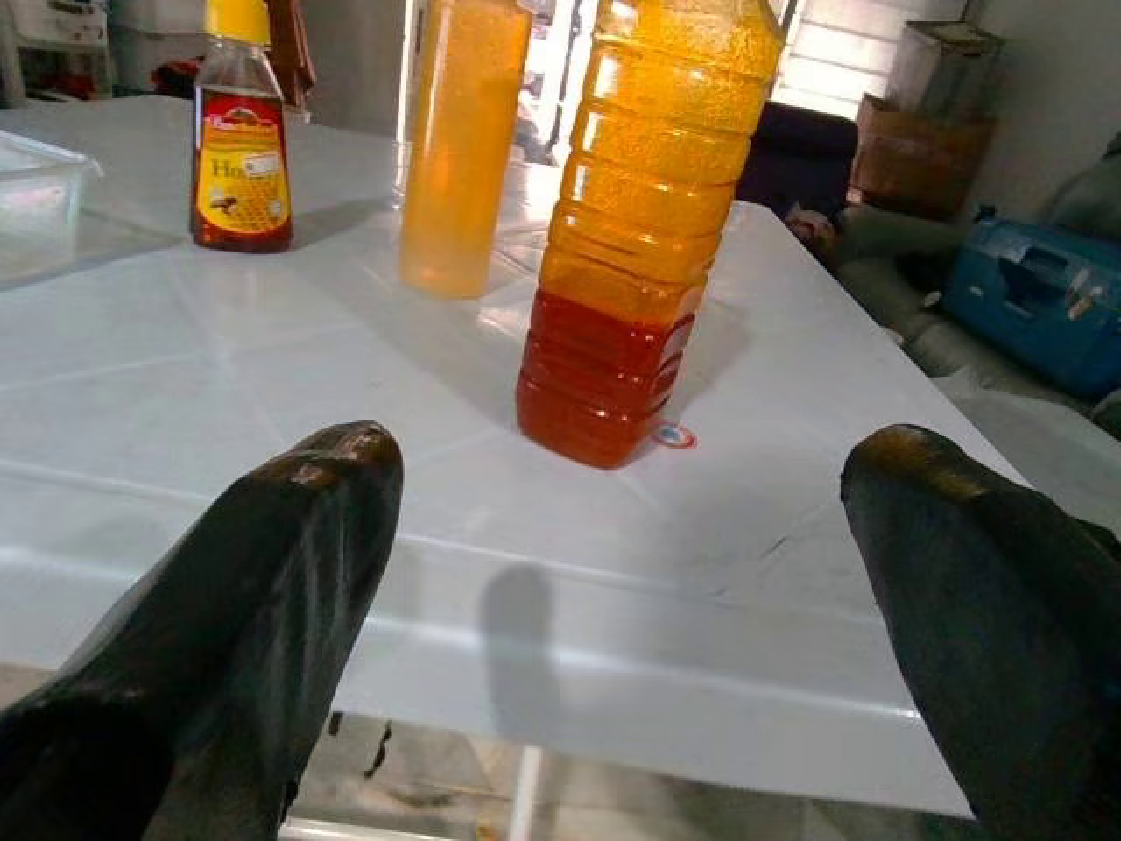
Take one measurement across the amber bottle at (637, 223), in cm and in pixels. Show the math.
Physical size: about 6.0 cm
Edges: (553, 205), (719, 242)
Size in pixels = sqrt((719 - 553)^2 + (242 - 205)^2) = 170 px
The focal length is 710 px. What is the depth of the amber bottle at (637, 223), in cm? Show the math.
Depth = focal length * physical size / size in pixels = 710 * 6.0 / 170 = 25.1 cm
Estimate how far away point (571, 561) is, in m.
0.225
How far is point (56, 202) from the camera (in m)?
0.334
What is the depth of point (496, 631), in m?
0.193
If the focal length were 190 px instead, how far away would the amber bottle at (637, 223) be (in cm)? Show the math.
Depth = focal length * physical size / size in pixels = 190 * 6.0 / 170 = 6.7 cm
